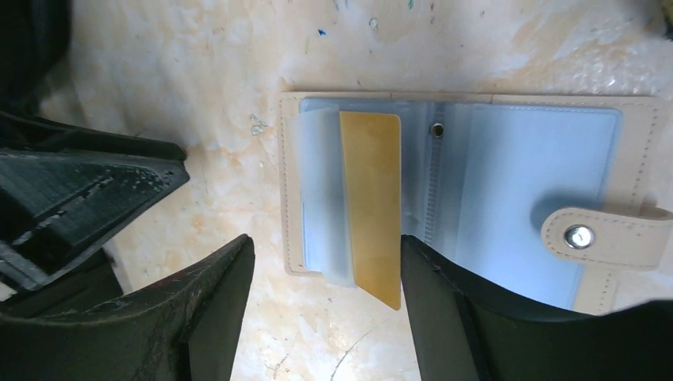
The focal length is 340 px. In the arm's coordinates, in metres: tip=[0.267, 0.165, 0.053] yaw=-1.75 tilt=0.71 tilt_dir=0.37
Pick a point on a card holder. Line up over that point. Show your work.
Card holder: pixel (526, 156)
Where the gripper would land: (342, 226)
Offset right in the picture: about 0.075 m
Offset up in the picture: about 0.037 m
Picture right, in the arm's axes = (cos(yaw), sin(yaw)) = (cos(-1.75), sin(-1.75)) = (-0.178, -0.984)
Picture up, in the arm's axes = (-sin(yaw), cos(yaw)) = (0.984, -0.178)
Move = offset right * picture right + offset up * picture up = 0.075 * (-0.178, -0.984) + 0.037 * (0.984, -0.178) = (0.023, -0.080) m
New position = tip + move = (0.267, 0.165) + (0.023, -0.080) = (0.290, 0.085) m
Distance to move = sqrt(0.023^2 + (-0.080)^2) = 0.083 m
Lined up before moving (within 0.02 m)? 0.083 >= 0.02, so no
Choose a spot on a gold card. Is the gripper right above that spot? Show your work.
Gold card: pixel (370, 130)
Where the gripper would land: (342, 226)
Offset right in the picture: about 0.014 m
Offset up in the picture: about 0.047 m
Picture right, in the arm's axes = (cos(yaw), sin(yaw)) = (cos(-1.75), sin(-1.75)) = (-0.178, -0.984)
Picture up, in the arm's axes = (-sin(yaw), cos(yaw)) = (0.984, -0.178)
Move = offset right * picture right + offset up * picture up = 0.014 * (-0.178, -0.984) + 0.047 * (0.984, -0.178) = (0.044, -0.022) m
New position = tip + move = (0.267, 0.165) + (0.044, -0.022) = (0.311, 0.143) m
Distance to move = sqrt(0.044^2 + (-0.022)^2) = 0.049 m
Lined up (within 0.02 m)? 0.049 >= 0.02, so no
